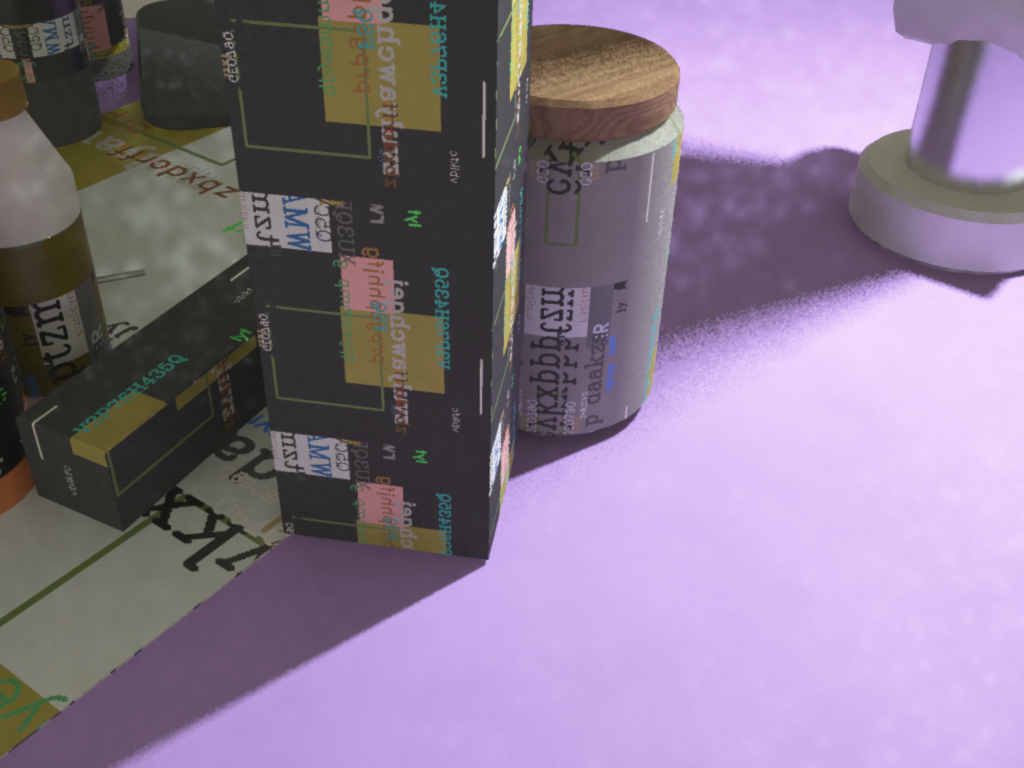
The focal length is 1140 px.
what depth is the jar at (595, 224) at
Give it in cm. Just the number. 40.4
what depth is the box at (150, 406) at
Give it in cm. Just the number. 41.4
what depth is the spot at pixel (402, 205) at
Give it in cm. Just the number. 32.9
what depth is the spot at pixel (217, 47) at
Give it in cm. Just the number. 78.0
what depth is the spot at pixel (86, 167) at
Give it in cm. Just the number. 65.2
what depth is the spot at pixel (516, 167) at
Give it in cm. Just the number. 36.3
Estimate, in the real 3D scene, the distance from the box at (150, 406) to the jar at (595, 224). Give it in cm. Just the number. 17.3
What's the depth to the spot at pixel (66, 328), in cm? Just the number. 44.4
